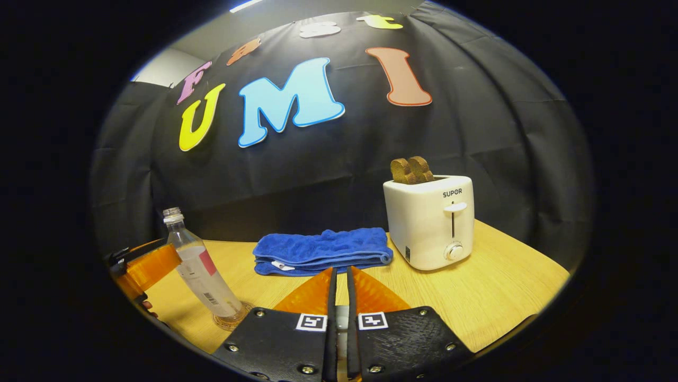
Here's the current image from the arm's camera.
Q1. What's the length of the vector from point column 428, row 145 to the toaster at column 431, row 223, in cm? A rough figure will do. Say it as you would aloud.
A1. Thirty centimetres

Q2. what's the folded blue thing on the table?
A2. A towel

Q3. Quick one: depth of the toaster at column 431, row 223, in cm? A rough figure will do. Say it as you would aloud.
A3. Twenty-one centimetres

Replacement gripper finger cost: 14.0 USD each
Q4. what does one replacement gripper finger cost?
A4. 14.0 USD

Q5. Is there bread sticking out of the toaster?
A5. Yes, browned bread is poking out of the top.

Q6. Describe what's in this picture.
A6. A gripper with orange fingers faces a wooden table holding a clear bottle, a folded blue towel and a white toaster with bread in it, with colorful letters on a black backdrop behind.

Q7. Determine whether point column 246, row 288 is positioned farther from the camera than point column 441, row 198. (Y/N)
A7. Y

